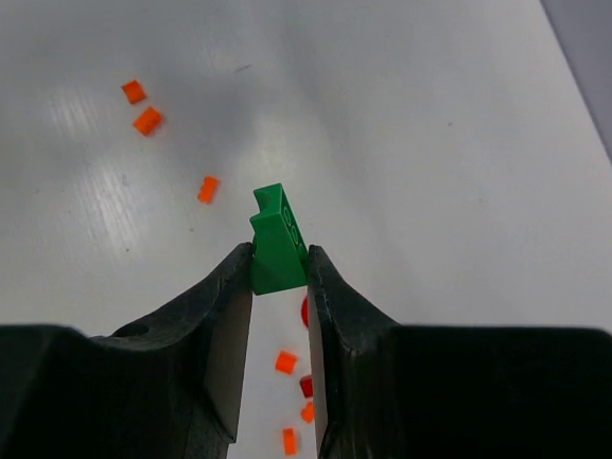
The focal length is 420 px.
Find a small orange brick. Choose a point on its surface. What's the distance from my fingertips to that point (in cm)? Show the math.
Where the fingertips would meet: pixel (279, 254), depth ~ 14.9 cm
Small orange brick: pixel (149, 120), depth ~ 37.3 cm
Ahead = object depth - fingertip depth = 37.3 - 14.9 = 22.4 cm
Right of the fingertips ~ -12.5 cm
Down from the fingertips ~ -9.2 cm
Distance = sqrt(ahead**2 + right**2 + down**2) = sqrt(22.4**2 + (-12.5)**2 + (-9.2)**2) = 27.3 cm
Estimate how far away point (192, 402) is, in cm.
6.5
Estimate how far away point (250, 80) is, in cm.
39.9
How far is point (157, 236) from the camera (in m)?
0.378
